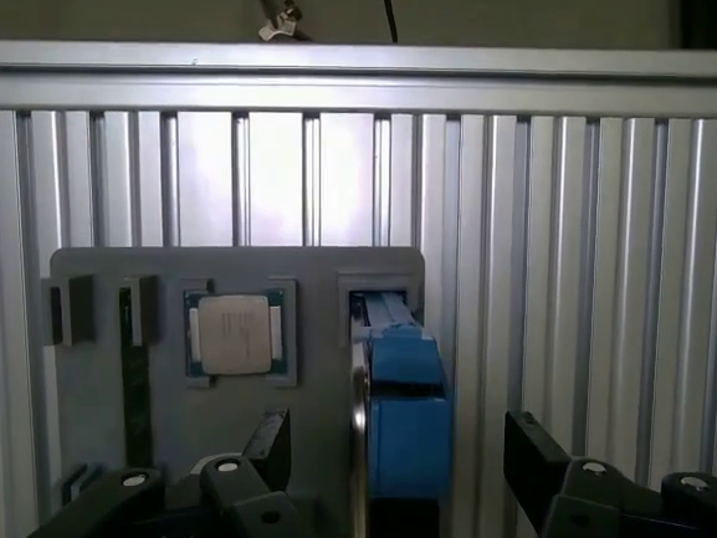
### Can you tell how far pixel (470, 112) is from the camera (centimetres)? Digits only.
27.4

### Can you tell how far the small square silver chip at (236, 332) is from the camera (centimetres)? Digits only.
25.7

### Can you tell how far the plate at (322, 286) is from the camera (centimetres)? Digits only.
26.8

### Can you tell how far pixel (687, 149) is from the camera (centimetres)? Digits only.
27.9

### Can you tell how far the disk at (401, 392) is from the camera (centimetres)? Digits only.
12.7

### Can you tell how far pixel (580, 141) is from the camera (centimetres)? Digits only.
27.6

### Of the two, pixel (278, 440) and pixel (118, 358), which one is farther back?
pixel (118, 358)

